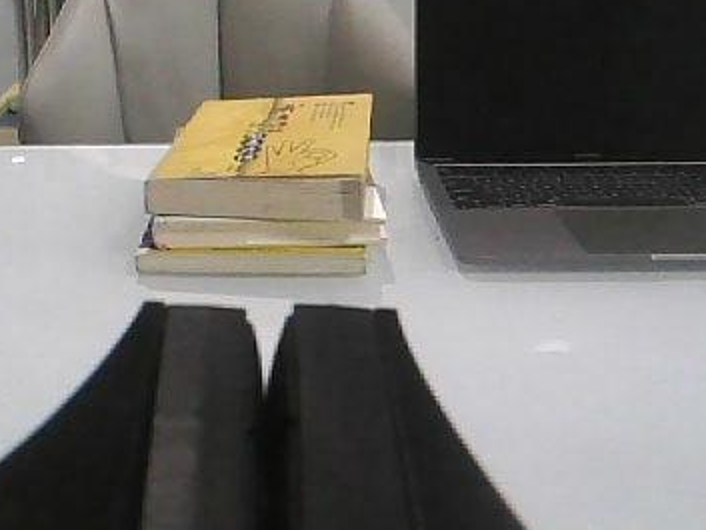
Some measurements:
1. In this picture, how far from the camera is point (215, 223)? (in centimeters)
64.3 centimeters
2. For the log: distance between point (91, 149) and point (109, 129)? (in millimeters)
234 millimeters
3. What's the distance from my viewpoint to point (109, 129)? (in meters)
1.125 meters
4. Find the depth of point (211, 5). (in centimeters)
115.6 centimeters
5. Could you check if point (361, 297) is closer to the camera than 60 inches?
Yes
